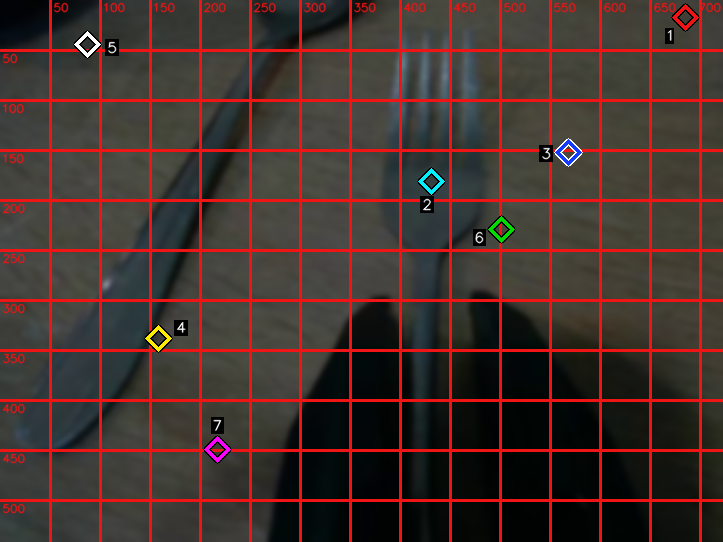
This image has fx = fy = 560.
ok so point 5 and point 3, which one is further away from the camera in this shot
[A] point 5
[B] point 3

[A] point 5

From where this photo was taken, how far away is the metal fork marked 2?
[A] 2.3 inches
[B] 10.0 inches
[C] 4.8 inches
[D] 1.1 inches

[C] 4.8 inches

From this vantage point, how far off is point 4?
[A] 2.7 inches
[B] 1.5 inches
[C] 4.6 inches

[C] 4.6 inches

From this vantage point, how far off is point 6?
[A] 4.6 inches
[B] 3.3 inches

[A] 4.6 inches

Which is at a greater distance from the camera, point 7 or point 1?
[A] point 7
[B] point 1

[B] point 1

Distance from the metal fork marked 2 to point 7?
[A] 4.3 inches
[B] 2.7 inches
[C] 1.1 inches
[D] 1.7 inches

[B] 2.7 inches

